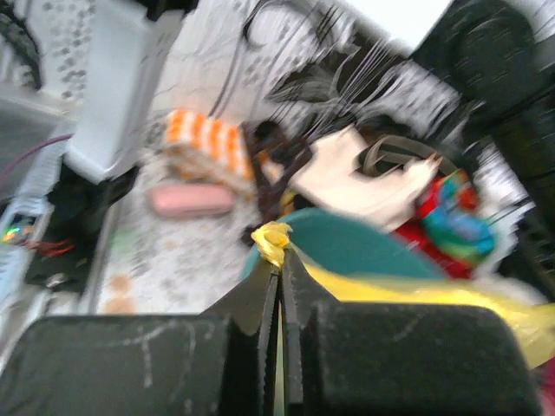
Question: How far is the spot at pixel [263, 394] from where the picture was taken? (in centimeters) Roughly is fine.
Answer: It's roughly 6 cm from the lens.

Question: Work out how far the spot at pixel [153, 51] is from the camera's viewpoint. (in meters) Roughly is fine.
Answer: Somewhere near 0.28 m.

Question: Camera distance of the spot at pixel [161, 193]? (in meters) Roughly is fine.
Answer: 0.58 m from the camera.

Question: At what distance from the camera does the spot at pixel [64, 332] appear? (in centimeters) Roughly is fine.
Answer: Close to 3 cm.

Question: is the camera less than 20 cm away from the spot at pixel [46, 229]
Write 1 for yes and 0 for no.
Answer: 0

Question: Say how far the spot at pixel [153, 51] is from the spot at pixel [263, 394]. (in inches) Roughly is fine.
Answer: That's roughly 12 in.

